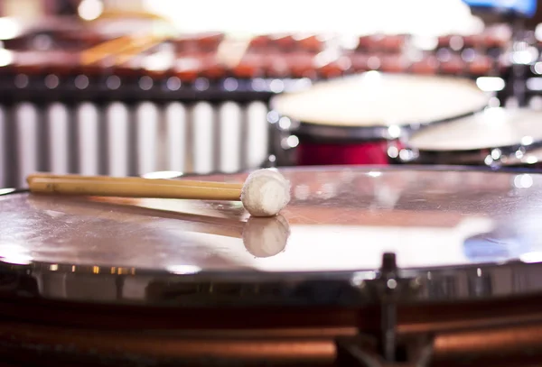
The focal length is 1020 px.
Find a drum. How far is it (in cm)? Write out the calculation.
Location: (364, 115)
Endpoints: (275, 135), (481, 92)
Span in the image = √((481 − 275)² + (135 − 92)²) = 210 px
Physical span ≈ 35.1 cm
Depth = focal length × physical span ÷ span in the image = 1020 × 35.1 ÷ 210 = 170.5 cm
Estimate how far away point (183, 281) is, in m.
0.771
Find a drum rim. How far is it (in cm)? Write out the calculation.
Location: (367, 129)
Endpoints: (269, 122), (486, 107)
Span in the image = √((486 − 269)² + (122 − 107)²) = 218 px
Physical span ≈ 33.8 cm
Depth = focal length × physical span ÷ span in the image = 1020 × 33.8 ÷ 218 = 158.1 cm
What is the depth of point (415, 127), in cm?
155.5
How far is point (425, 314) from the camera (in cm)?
78.8
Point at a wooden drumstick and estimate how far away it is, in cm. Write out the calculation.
Location: (249, 193)
Endpoints: (27, 180), (289, 193)
Span in the image = √((289 − 27)² + (193 − 180)²) = 262 px
Physical span ≈ 25.0 cm
Depth = focal length × physical span ÷ span in the image = 1020 × 25.0 ÷ 262 = 97.3 cm
